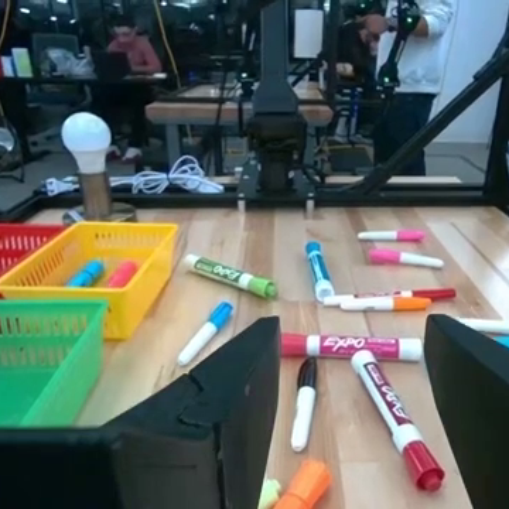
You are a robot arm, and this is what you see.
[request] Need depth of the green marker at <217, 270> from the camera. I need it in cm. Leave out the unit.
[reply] 49.2
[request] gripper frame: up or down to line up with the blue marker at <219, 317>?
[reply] down
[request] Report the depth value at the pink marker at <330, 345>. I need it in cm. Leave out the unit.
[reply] 37.4
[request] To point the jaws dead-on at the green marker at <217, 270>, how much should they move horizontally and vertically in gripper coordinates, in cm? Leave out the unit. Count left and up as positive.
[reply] 11.7, -12.4
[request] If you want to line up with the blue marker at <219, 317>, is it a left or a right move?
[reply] left
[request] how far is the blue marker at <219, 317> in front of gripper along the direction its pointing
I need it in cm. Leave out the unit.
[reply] 27.4
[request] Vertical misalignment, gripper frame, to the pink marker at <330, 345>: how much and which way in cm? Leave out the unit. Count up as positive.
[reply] -13.9
